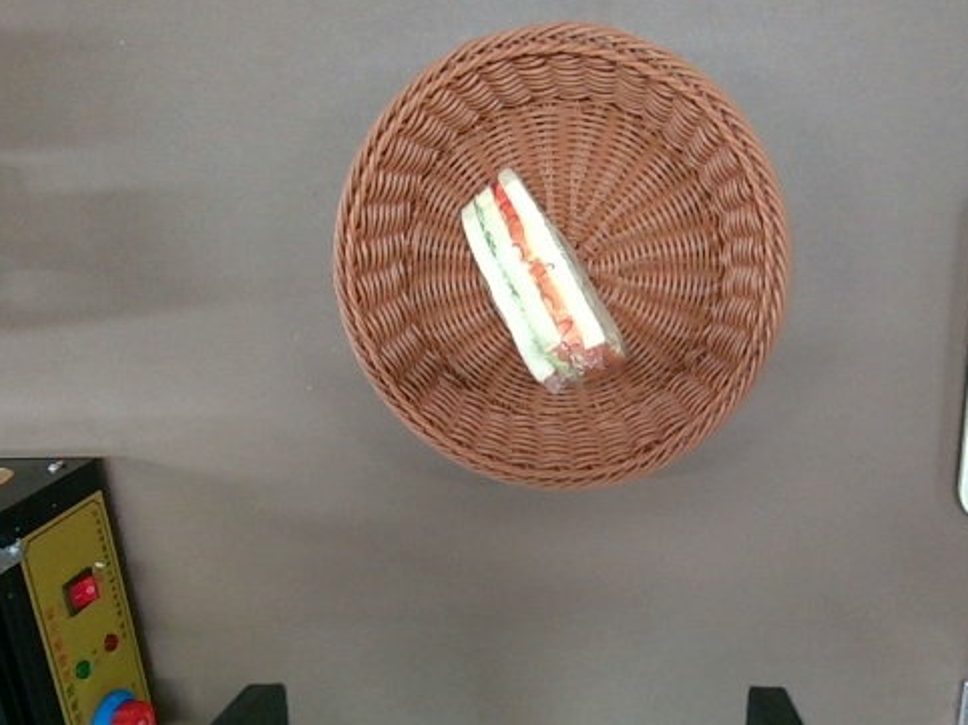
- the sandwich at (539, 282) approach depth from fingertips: 12.6 inches
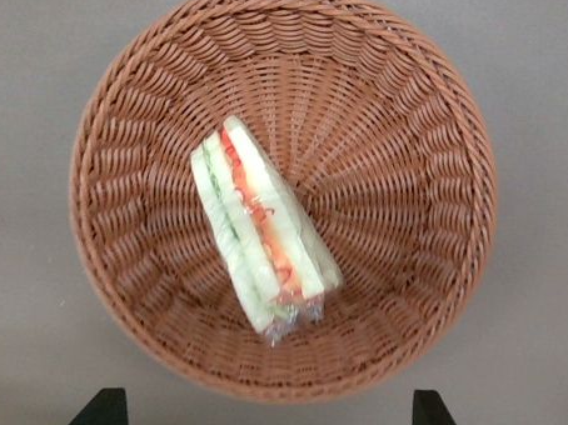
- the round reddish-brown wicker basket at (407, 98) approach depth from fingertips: 7.7 inches
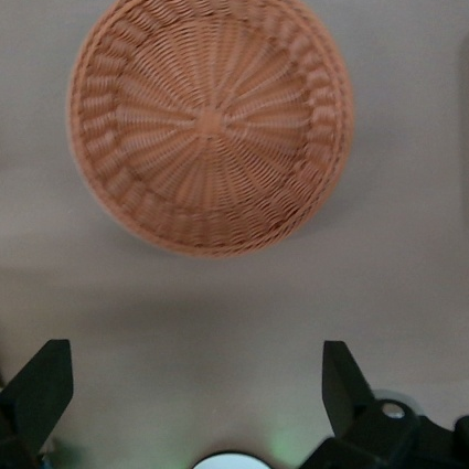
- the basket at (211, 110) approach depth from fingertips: 13.1 inches
